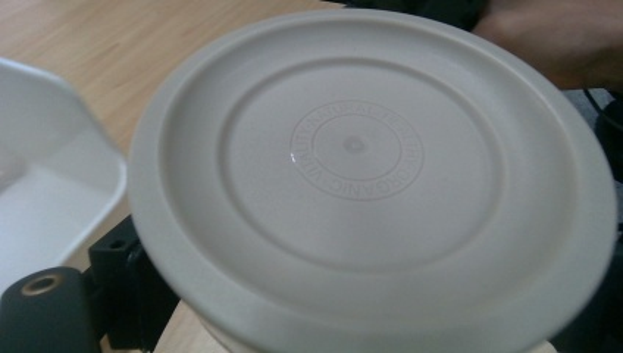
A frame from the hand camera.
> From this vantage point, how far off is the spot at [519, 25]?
18.3cm
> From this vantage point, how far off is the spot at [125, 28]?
33.6cm
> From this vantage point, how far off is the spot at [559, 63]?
19.1cm
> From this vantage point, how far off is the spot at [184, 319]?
15.5cm
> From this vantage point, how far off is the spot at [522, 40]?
18.5cm
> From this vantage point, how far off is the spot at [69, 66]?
29.5cm
